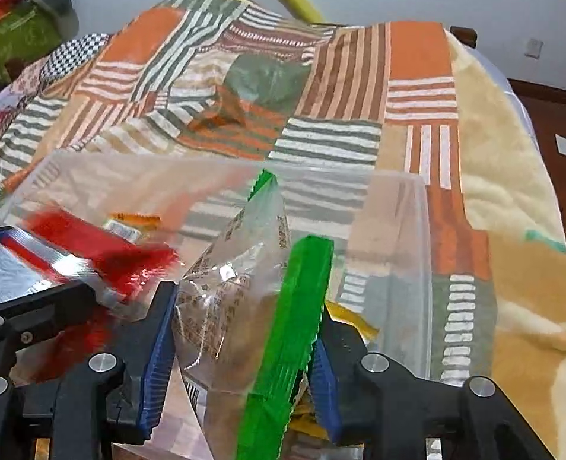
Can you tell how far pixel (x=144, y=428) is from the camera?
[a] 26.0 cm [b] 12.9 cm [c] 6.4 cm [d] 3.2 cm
c

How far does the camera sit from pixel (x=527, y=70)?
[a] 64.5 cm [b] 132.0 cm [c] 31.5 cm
b

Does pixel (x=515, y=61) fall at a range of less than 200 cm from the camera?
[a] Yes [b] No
a

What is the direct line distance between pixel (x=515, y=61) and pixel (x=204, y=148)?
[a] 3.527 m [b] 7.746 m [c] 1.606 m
c

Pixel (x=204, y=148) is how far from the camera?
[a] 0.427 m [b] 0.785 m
a

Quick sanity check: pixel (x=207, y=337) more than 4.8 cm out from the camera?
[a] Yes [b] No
a

